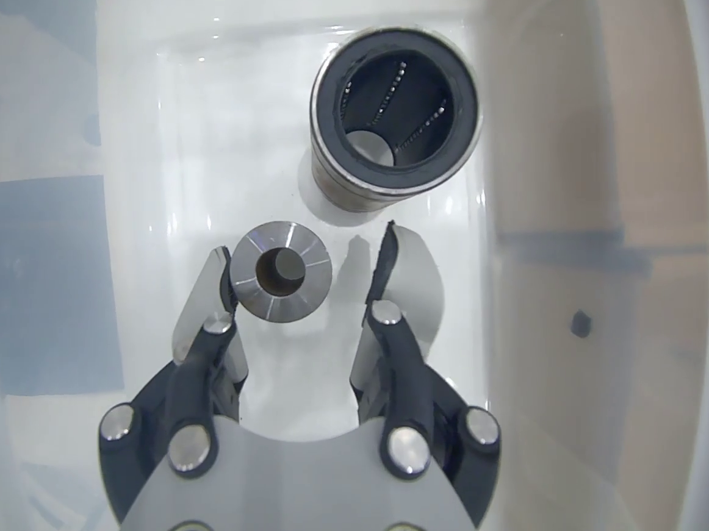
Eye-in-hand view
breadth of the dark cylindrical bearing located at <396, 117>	4.9 centimeters.
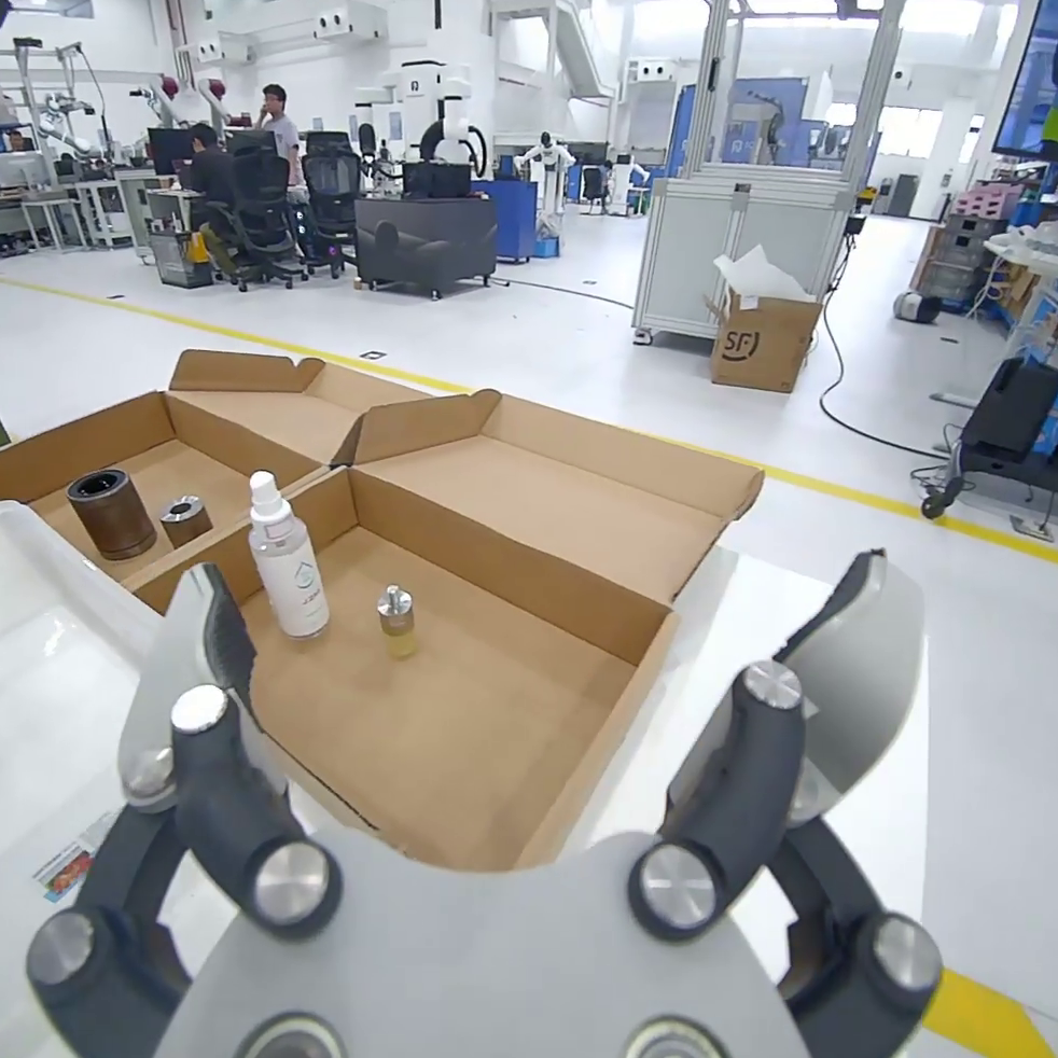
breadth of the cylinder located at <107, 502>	5.1 centimeters.
